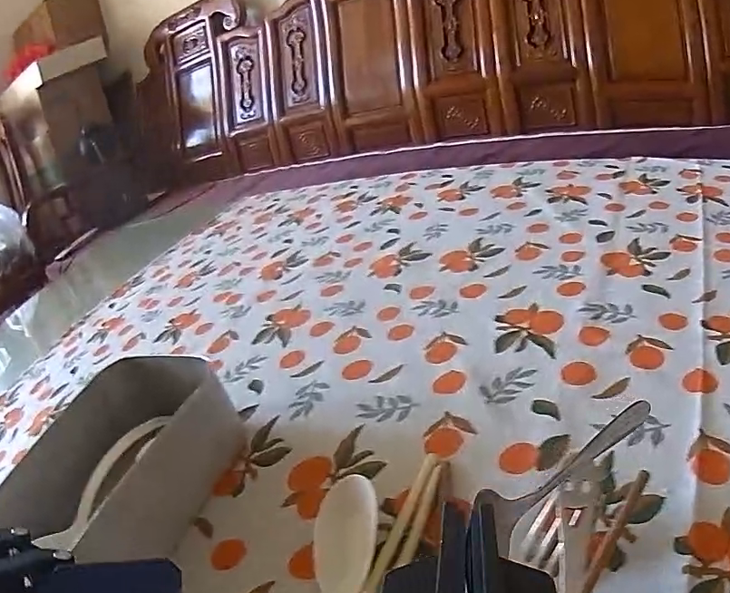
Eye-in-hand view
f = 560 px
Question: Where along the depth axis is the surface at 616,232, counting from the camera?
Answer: The depth is 43.9 cm.

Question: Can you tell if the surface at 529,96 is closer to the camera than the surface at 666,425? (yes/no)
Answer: no

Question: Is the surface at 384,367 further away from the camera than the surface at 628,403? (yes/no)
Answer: yes

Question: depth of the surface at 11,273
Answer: The depth is 170.1 cm.

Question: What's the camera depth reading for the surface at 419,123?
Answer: I'd say 141.1 cm.

